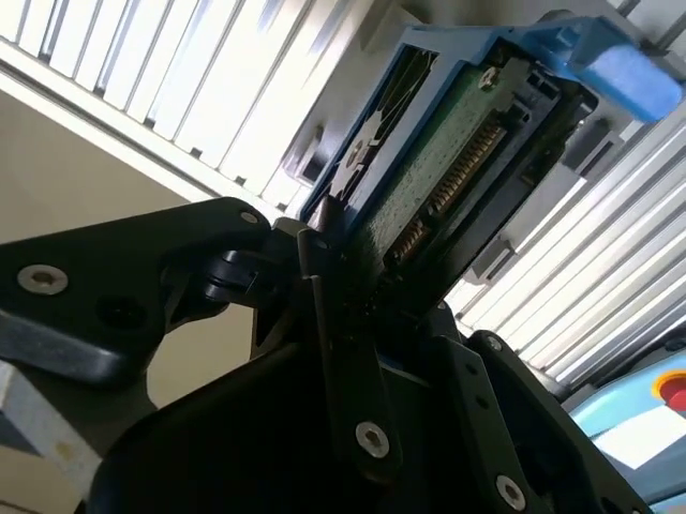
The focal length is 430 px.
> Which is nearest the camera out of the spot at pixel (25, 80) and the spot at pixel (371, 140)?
The spot at pixel (371, 140).
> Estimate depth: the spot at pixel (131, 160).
33.7cm.
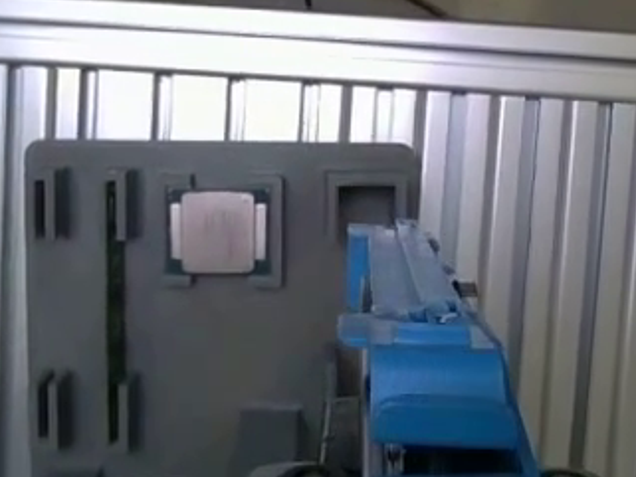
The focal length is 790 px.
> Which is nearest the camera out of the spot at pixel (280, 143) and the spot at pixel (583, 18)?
The spot at pixel (280, 143).
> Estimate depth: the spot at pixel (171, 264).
40.9cm.
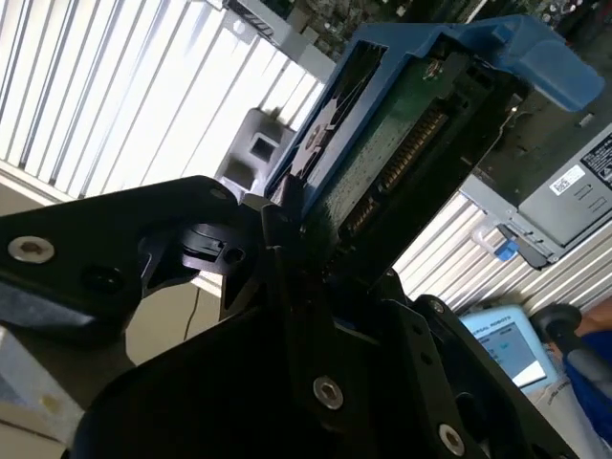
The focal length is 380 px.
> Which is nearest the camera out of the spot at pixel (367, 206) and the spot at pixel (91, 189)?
The spot at pixel (367, 206).
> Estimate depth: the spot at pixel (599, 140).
29.6cm.
